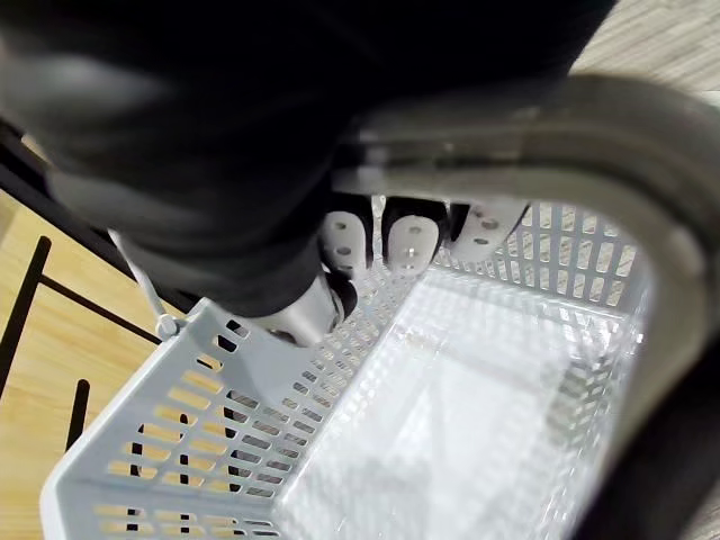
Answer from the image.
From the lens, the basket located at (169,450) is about 22.8 cm away.
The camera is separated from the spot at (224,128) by 5.4 cm.
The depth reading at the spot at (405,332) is 38.5 cm.
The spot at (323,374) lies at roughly 32.8 cm from the camera.
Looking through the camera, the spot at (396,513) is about 29.7 cm away.
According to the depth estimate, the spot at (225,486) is 27.1 cm from the camera.
